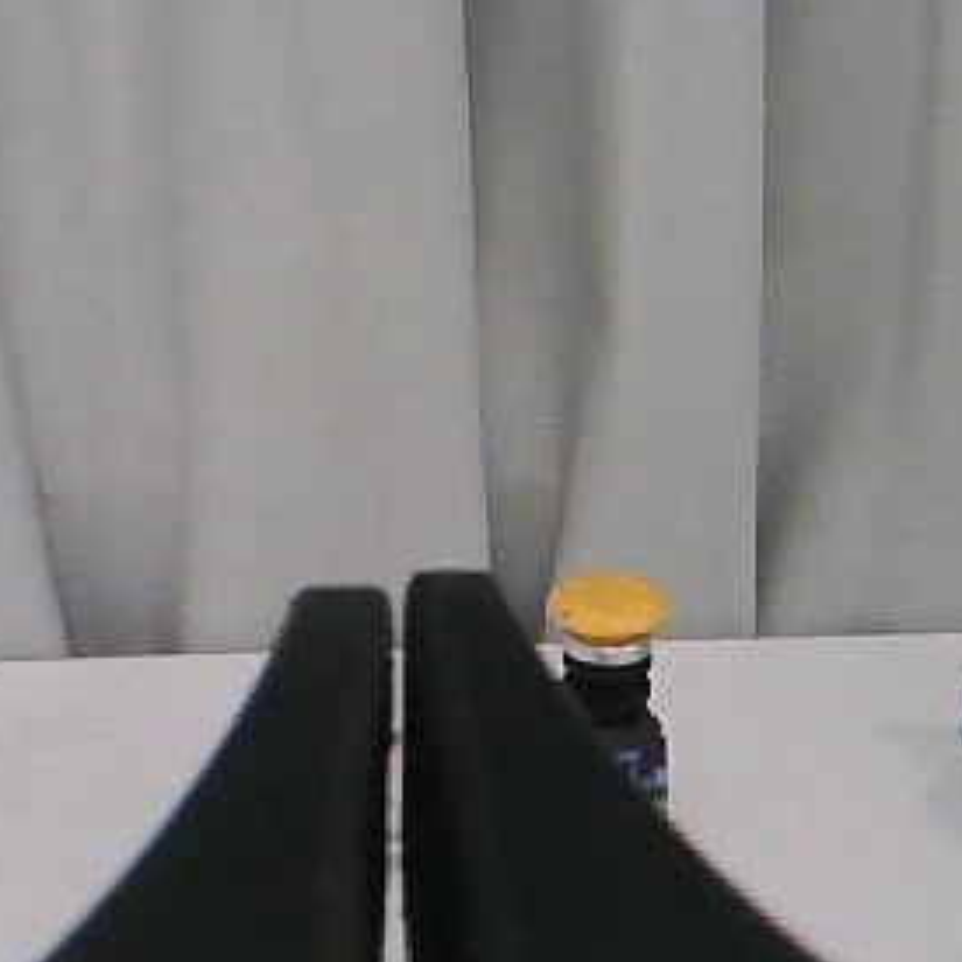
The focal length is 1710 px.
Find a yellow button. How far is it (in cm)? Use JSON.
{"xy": [613, 613], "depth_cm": 53.8}
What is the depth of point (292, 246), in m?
0.633
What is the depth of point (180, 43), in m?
0.618
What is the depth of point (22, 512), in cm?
66.7
